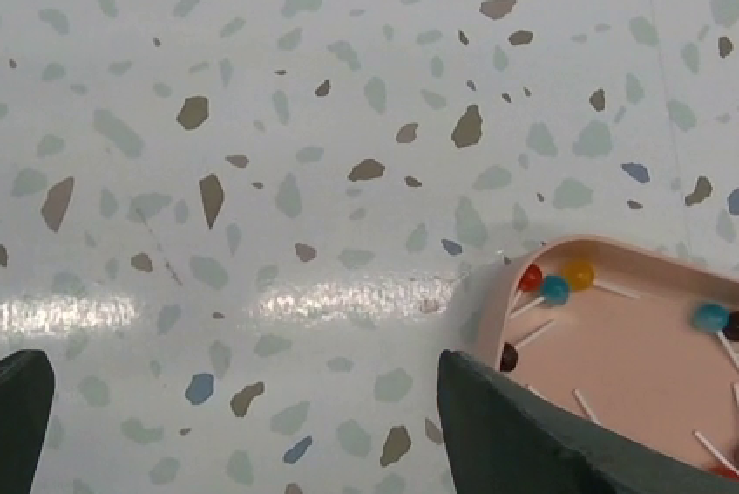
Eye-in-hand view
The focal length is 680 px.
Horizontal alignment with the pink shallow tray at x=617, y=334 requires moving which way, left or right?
Right

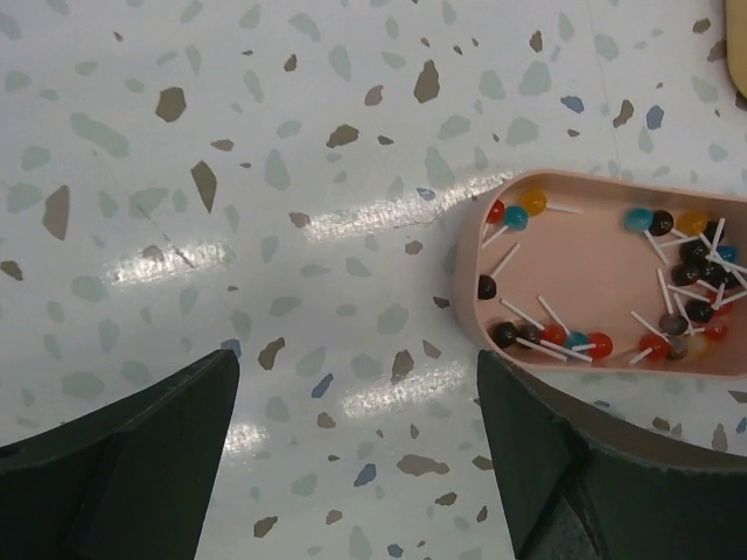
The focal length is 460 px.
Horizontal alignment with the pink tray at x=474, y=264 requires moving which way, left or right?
Right

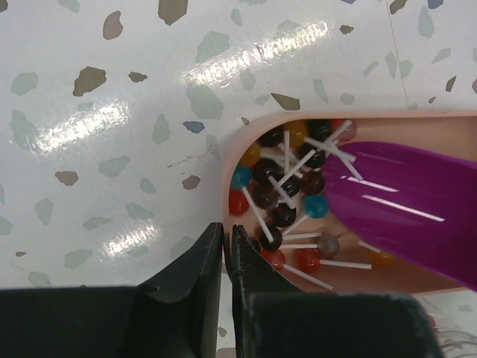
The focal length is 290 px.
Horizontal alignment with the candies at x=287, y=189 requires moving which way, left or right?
Right

